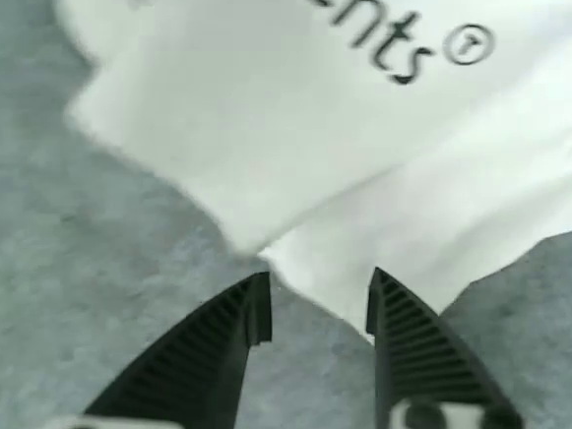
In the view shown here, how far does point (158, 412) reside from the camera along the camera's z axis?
81mm

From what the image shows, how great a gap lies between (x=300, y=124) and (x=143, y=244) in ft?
0.26

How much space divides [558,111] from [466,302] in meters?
0.08

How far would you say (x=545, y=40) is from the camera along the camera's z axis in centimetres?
12.7

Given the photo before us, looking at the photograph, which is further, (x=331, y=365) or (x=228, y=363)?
(x=331, y=365)

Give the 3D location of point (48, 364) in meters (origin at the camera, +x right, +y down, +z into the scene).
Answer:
(-0.101, 0.064, 0.193)

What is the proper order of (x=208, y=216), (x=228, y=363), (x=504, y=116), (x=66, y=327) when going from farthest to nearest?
1. (x=66, y=327)
2. (x=208, y=216)
3. (x=504, y=116)
4. (x=228, y=363)

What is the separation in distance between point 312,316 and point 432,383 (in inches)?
3.83

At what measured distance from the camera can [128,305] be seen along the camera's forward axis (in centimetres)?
18.1

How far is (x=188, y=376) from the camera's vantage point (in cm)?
9.0

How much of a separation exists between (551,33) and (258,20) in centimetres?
8.5

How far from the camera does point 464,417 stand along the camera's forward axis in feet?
0.24

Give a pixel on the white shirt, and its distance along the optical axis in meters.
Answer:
(306, 140), 0.140 meters

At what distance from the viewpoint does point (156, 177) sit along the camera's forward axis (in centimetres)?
16.0

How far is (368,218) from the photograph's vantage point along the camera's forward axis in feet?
0.52

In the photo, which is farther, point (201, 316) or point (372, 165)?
point (372, 165)

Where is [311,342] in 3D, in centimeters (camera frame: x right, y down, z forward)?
(1.1, 5.4, 18.6)

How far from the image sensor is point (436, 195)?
15.4 centimetres
